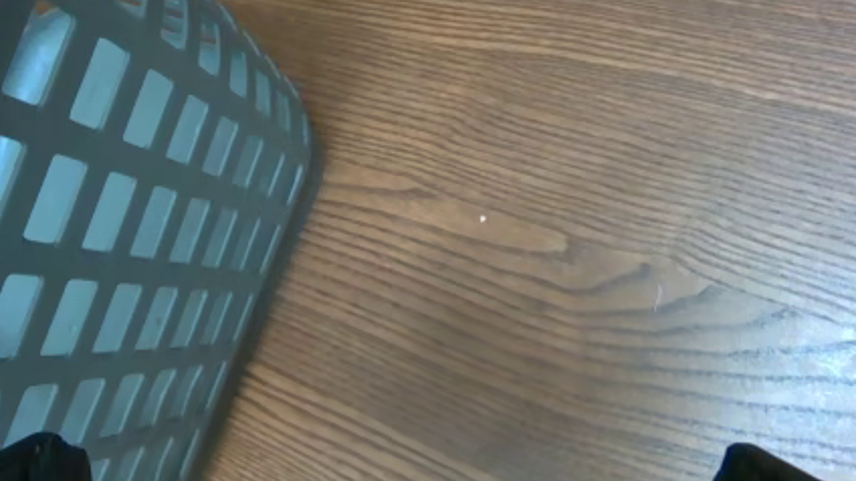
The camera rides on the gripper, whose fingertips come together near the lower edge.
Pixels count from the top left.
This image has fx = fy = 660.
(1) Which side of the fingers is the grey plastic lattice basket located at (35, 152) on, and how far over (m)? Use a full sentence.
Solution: The side-to-side move that centers the gripper on the grey plastic lattice basket located at (35, 152) is 0.097m left.
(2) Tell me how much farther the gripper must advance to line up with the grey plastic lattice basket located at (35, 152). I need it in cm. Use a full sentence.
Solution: Along where the gripper points, the separation between its tips and the grey plastic lattice basket located at (35, 152) is 9.9cm.
